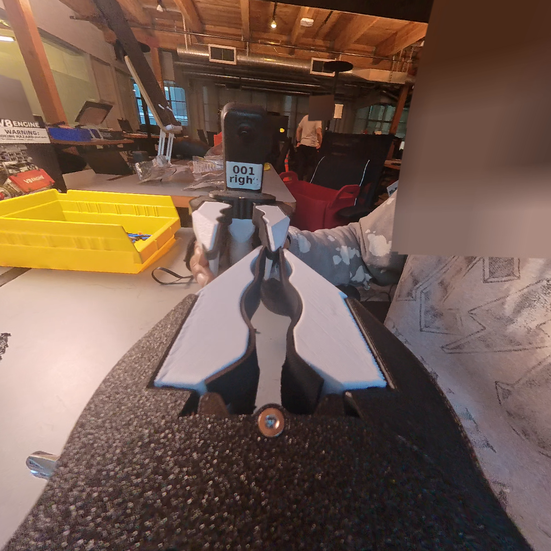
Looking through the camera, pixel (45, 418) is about 8.7 in away.
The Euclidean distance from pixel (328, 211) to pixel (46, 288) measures 37.6 in.
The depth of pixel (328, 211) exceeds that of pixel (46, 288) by 25.6 in.
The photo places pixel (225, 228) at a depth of 7.3 in.
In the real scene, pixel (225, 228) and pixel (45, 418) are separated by 9.9 in, point to point.
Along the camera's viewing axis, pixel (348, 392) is 2.5 in out.
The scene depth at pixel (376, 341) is 3.0 in.
